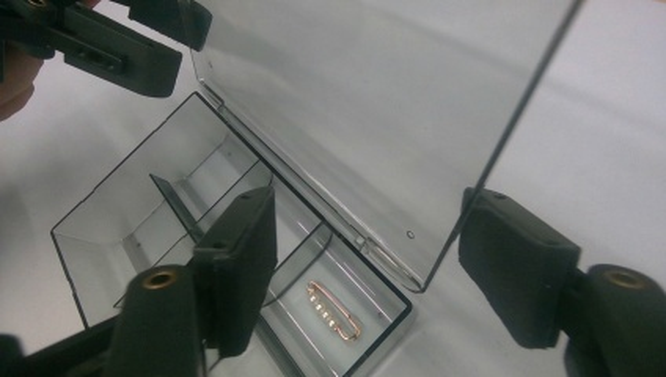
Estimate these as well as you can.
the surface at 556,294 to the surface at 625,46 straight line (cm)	19.2
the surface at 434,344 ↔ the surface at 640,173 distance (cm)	12.7
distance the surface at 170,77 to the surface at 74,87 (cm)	28.7
